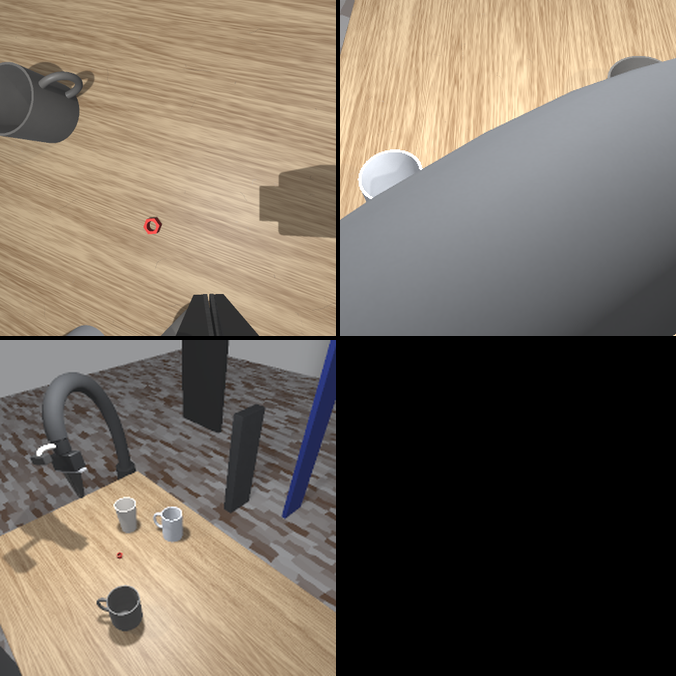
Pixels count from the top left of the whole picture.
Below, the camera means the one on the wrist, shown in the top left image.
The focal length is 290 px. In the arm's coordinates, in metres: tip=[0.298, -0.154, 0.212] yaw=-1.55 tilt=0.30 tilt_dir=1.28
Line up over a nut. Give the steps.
Nut: at (148, 225)
Spot straight below the gripper: (244, 231)
Gap right in the image ≈ -0.121 m
Gap up in the image ≈ 0.004 m
Image right, in the arm's axes = (cos(yaw), sin(yaw)) = (cos(-1.55), sin(-1.55)) = (0.021, -1.000)
Image up, in the arm's axes = (-sin(yaw), cos(yaw)) = (1.000, 0.021)
Move = gap right × image right + gap up × image up = -0.121 × (0.021, -1.000) + 0.004 × (1.000, 0.021) = (0.001, 0.121) m
Goal = tip + move = (0.298, -0.154) + (0.001, 0.121) = (0.299, -0.033) m
Length of the move = √(0.001² + 0.121²) = 0.121 m
Lined up before the move (within 0.02 m)? 0.121 ≥ 0.02, so no
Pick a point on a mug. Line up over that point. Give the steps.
Mug: at (14, 100)
Spot straight below the gripper: (244, 231)
Gap right in the image ≈ -0.309 m
Gap up in the image ≈ 0.179 m
Image right, in the arm's axes = (cos(yaw), sin(yaw)) = (cos(-1.55), sin(-1.55)) = (0.021, -1.000)
Image up, in the arm's axes = (-sin(yaw), cos(yaw)) = (1.000, 0.021)
Move = gap right × image right + gap up × image up = -0.309 × (0.021, -1.000) + 0.179 × (1.000, 0.021) = (0.173, 0.313) m
Goal = tip + move = (0.298, -0.154) + (0.173, 0.313) = (0.471, 0.159) m
Length of the move = √(0.173² + 0.313²) = 0.358 m
Lined up before the move (within 0.02 m)? 0.358 ≥ 0.02, so no
